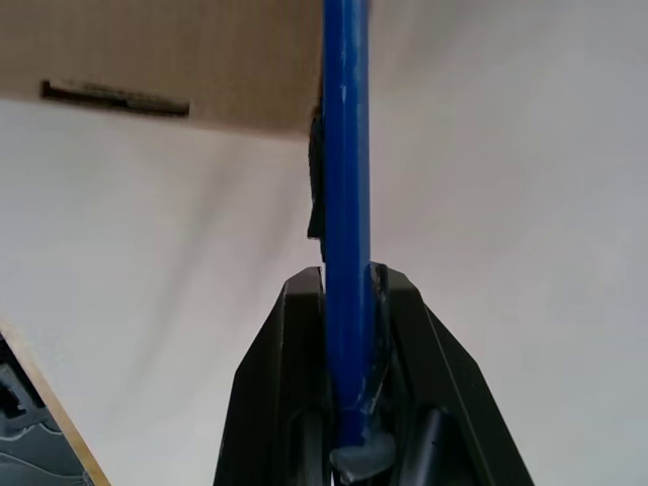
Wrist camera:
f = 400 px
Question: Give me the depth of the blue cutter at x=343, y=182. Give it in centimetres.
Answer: Around 6.8 centimetres.

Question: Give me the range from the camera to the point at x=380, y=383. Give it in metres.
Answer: Around 0.067 metres.

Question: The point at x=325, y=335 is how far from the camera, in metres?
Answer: Around 0.067 metres.

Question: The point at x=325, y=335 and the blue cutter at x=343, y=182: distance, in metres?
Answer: Around 0.026 metres.

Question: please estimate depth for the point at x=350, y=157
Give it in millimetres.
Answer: Around 67 millimetres.

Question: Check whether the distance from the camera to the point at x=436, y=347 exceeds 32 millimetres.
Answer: Yep.

